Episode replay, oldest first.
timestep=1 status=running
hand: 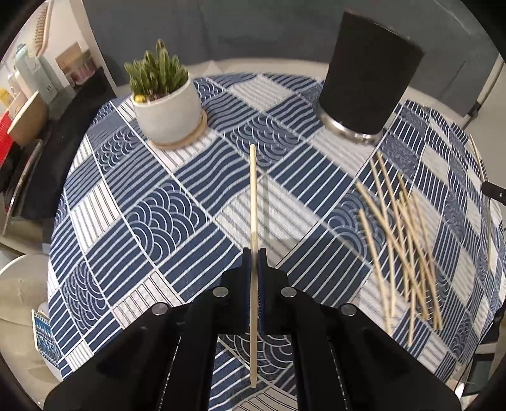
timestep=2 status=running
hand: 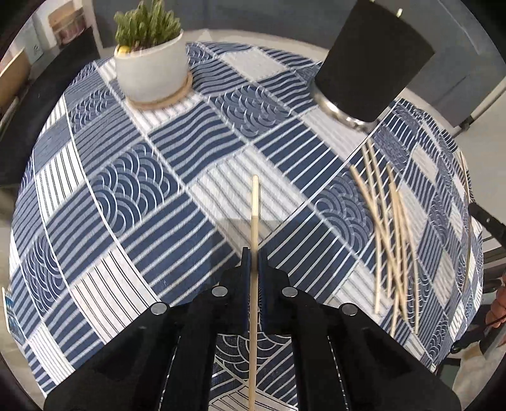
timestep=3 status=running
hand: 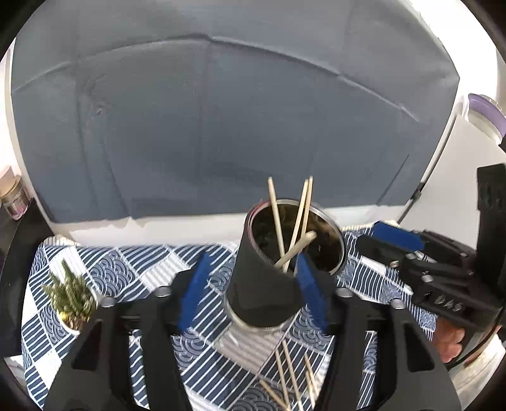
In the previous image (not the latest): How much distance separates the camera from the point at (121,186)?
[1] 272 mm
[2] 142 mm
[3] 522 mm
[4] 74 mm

[2]

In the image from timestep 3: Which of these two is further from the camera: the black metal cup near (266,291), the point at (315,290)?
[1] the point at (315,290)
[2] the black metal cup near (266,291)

[2]

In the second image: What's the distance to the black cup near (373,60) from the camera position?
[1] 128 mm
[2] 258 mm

[1]

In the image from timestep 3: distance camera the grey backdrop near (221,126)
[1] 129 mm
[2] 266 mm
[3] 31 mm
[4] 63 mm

[2]

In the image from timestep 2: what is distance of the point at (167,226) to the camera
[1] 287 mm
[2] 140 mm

[2]

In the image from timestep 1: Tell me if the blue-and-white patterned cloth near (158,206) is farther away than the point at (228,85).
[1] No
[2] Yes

[1]

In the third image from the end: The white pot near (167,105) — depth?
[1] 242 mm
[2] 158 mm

[2]

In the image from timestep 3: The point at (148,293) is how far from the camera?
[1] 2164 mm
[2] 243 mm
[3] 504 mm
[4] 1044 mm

[2]

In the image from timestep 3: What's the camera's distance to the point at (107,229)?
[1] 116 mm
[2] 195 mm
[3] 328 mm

[3]

